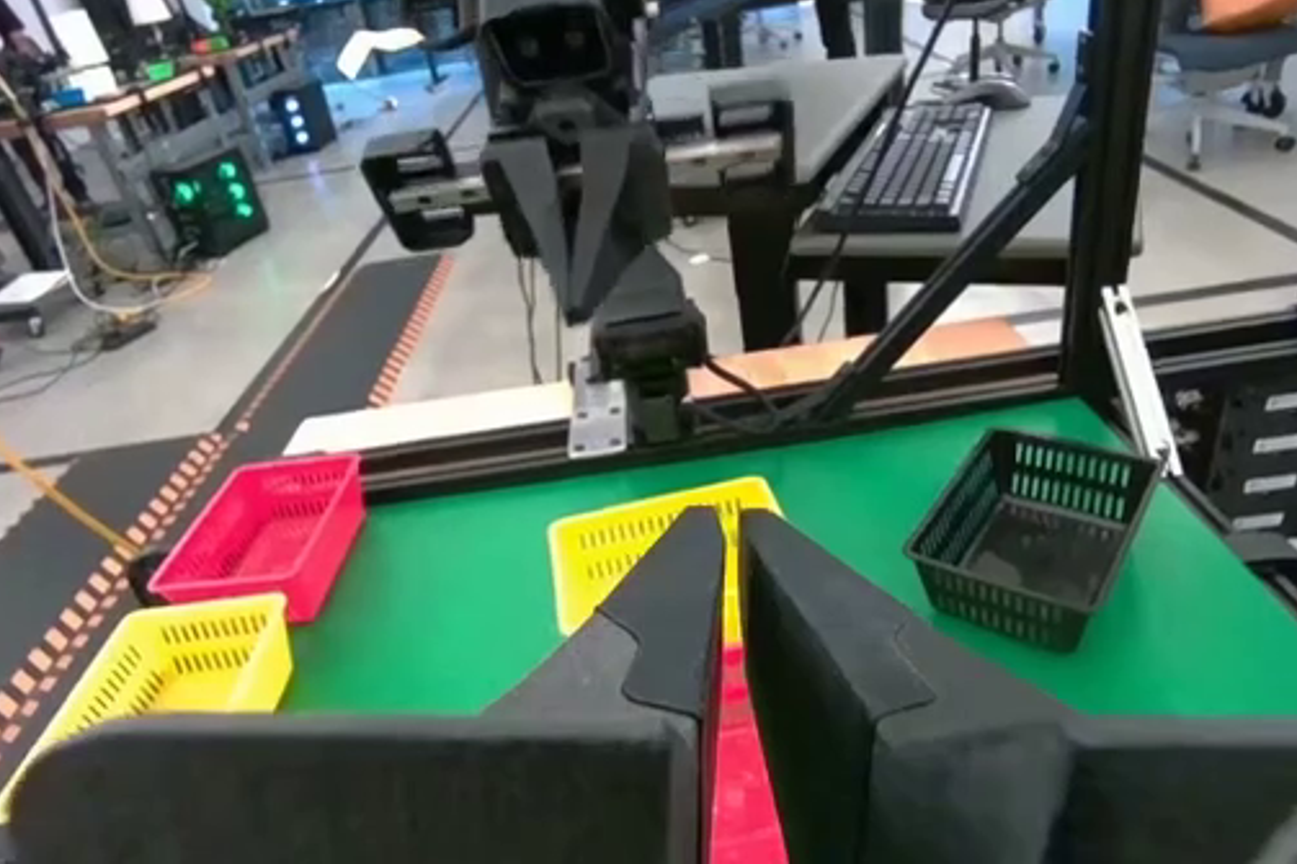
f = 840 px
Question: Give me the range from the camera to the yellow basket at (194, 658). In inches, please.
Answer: The yellow basket at (194, 658) lies at roughly 22in from the camera.

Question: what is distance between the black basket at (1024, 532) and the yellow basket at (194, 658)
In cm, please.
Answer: The black basket at (1024, 532) and the yellow basket at (194, 658) are 58cm apart.

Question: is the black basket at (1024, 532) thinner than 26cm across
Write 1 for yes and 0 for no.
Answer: 1

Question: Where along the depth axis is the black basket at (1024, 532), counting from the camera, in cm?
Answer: In this image, the depth of the black basket at (1024, 532) is roughly 58cm.

